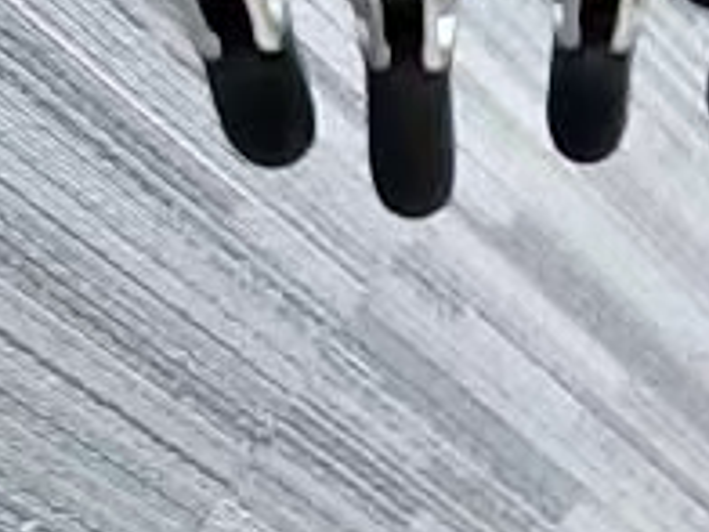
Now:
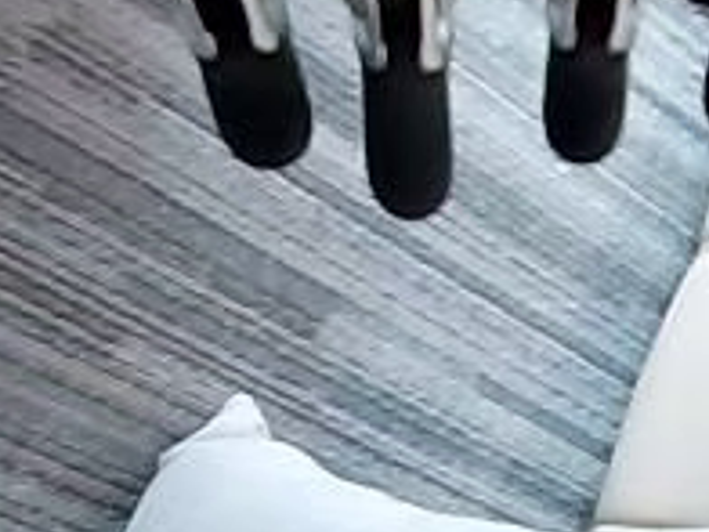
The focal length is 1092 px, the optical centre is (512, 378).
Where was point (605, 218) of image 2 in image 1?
out of view
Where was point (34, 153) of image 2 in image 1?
[378, 348]
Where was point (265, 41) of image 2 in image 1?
on the gripper
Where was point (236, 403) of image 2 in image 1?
out of view
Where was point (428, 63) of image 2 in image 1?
on the gripper
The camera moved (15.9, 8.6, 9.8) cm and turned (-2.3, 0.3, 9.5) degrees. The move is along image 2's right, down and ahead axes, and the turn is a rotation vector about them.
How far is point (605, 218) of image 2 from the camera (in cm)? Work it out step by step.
Same point in image 1: out of view, so can't triangulate
Estimated depth ≈ 76.7 cm
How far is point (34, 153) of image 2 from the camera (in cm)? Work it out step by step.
Same point in image 1: (378, 348)
Lens distortion: small
Without the rotation = (378, 348) rotated by (2.3, -0.3, -9.5) degrees = (365, 327)
Parallax in x = 365 - 34 = 331 px
Pixels from centre = 365 - 512 = -147 px
Depth = (focal length × move right - pixels from centre × move ahead) / parallax = (1092 × 15.9 - (-147) × 9.8) / 331 = (17362.8 - (-1440.6)) / 331 = 18803.4 / 331 = 56.8 cm
